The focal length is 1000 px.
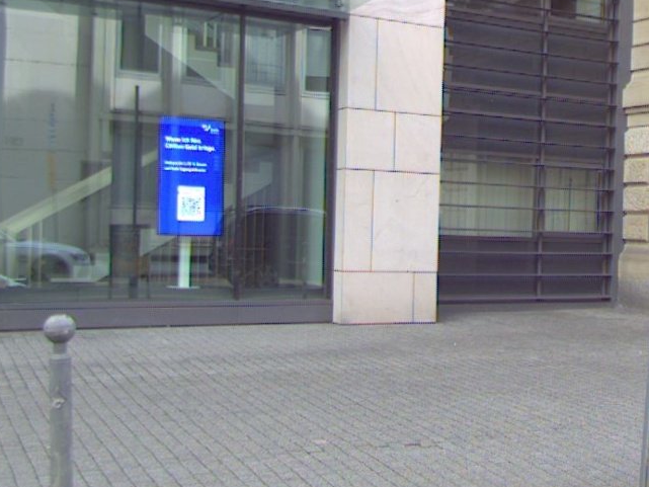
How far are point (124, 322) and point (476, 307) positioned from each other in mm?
4426

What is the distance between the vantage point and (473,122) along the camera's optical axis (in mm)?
13104

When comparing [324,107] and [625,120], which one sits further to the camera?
[625,120]

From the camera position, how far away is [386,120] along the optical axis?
37.7ft

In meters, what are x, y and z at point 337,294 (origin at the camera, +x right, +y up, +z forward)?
(0.18, -0.55, 11.39)

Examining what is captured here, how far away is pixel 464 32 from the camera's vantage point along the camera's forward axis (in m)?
13.0

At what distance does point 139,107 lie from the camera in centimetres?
3059

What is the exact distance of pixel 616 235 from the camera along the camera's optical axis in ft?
45.3

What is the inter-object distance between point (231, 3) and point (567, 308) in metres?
5.51

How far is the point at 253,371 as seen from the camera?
26.4ft

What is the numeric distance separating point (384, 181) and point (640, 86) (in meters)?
4.31

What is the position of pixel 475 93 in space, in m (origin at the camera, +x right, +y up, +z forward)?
(2.03, 1.92, 13.16)

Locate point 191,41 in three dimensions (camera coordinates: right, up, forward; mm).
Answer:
(-4614, 7013, 37036)

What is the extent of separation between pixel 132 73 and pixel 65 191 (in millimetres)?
3848

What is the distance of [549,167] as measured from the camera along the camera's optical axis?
14262 millimetres

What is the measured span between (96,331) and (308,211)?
289cm

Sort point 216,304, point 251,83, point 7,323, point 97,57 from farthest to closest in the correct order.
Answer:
point 251,83 > point 97,57 > point 216,304 > point 7,323

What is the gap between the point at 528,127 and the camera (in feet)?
44.1

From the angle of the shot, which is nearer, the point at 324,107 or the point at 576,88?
the point at 324,107

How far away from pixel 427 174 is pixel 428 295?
1.37m

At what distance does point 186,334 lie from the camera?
9.93m

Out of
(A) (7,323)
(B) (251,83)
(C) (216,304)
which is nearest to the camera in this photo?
(A) (7,323)

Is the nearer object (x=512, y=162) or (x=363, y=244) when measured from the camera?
(x=363, y=244)
